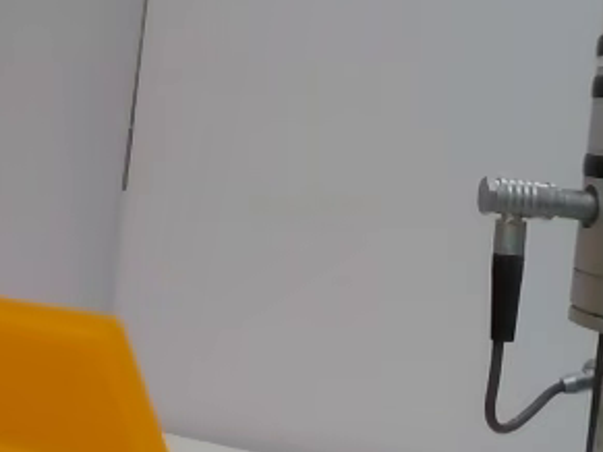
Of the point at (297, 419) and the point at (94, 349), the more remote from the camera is the point at (297, 419).
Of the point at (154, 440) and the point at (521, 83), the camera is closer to the point at (154, 440).
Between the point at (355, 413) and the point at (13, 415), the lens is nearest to the point at (13, 415).
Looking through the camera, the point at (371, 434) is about 82 cm away.
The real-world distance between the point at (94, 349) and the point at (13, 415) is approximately 5 cm.
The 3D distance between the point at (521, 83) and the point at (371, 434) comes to 24 cm.
